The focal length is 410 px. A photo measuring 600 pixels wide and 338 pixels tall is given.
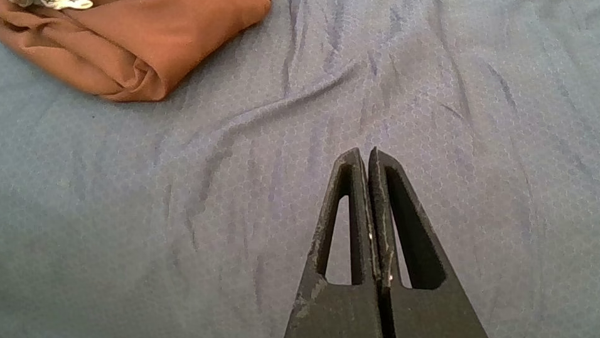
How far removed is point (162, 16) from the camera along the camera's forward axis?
33.1cm

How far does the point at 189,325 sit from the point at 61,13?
28.4cm

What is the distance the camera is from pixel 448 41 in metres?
0.34

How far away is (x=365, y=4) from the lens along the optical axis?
0.37 metres

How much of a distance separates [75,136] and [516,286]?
13.46 inches

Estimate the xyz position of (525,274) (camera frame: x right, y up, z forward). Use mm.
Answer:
(151, -71, 259)

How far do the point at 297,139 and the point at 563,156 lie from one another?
19.7 centimetres

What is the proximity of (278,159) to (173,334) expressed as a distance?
16.3 cm

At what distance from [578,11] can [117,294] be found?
46.0 cm

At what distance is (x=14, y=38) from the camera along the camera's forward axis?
0.36 metres

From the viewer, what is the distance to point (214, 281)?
295 millimetres

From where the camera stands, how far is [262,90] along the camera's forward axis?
0.33 metres

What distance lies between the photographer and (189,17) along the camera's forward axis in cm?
33.0

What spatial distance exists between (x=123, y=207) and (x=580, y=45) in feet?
1.28

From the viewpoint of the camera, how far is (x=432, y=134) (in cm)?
30.2

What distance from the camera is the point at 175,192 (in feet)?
0.97

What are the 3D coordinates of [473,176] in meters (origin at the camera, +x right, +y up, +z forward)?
(0.124, -0.005, 0.282)

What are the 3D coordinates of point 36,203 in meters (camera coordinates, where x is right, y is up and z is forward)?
(-0.192, -0.025, 0.309)

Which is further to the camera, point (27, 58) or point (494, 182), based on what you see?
point (27, 58)
